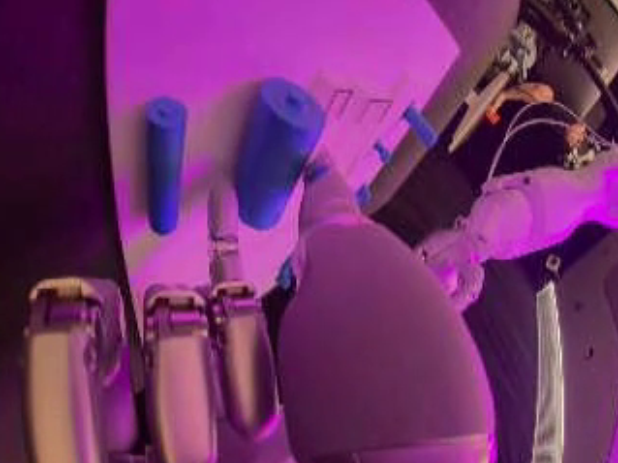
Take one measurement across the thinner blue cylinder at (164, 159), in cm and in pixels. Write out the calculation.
True size ≈ 4.8 cm
Edges: (164, 97), (164, 233)
Size in pixels = 233 − 97 = 136 px
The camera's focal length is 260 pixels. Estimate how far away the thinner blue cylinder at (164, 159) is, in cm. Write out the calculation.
Depth = focal length × true size / size in pixels = 260 × 4.8 / 136 = 9.2 cm
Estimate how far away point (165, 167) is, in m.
0.085
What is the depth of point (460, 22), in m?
0.192
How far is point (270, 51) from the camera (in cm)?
10.1
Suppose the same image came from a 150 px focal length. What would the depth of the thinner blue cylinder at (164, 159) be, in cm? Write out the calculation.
Depth = focal length × true size / size in pixels = 150 × 4.8 / 136 = 5.3 cm
